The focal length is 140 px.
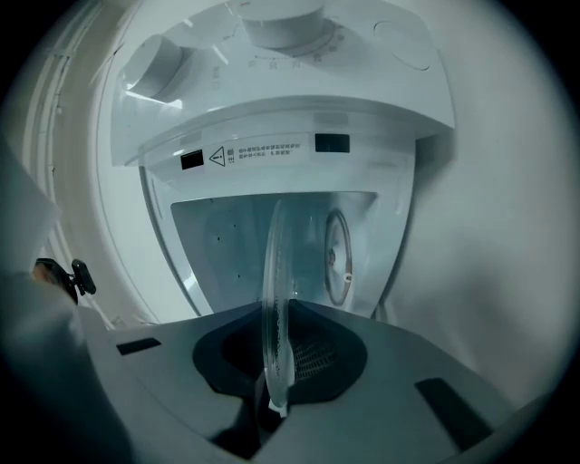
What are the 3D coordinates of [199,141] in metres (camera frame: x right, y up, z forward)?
(-0.062, 0.064, 0.076)

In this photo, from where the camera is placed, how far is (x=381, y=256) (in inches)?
4.30

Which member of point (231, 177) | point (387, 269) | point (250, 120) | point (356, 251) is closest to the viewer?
point (250, 120)

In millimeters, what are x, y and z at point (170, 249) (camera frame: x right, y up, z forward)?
(-128, -19, 121)

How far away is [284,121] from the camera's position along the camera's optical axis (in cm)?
6.8

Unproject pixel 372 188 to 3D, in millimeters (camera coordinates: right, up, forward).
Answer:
(58, 30, 85)

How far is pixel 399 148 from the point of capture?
6.8cm

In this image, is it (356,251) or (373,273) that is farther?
(356,251)

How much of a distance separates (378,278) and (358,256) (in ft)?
0.101

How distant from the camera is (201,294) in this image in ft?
0.473

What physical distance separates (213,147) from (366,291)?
0.621 feet

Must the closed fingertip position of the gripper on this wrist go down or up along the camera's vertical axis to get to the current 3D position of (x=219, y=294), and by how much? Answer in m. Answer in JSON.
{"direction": "down", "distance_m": 0.041}

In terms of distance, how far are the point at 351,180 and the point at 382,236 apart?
2.18 inches

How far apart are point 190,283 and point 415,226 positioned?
0.814ft

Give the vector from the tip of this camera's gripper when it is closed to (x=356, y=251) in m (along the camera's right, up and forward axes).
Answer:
(0.084, 0.031, 0.039)

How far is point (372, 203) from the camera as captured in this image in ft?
0.322

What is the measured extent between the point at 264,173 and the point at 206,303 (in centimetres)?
17.1

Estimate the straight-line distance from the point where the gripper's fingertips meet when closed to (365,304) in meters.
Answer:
0.105

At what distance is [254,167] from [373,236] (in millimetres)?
106

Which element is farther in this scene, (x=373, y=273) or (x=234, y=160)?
(x=373, y=273)

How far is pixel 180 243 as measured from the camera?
11.7 centimetres

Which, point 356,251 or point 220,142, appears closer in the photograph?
point 220,142

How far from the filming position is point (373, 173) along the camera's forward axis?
0.262 ft

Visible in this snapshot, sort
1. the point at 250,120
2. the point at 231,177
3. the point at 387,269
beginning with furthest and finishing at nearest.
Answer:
the point at 387,269 → the point at 231,177 → the point at 250,120

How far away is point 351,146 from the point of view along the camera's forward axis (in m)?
0.073

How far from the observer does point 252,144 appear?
0.078 metres

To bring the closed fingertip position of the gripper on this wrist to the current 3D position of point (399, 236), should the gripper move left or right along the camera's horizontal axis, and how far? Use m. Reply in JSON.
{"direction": "right", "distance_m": 0.101}
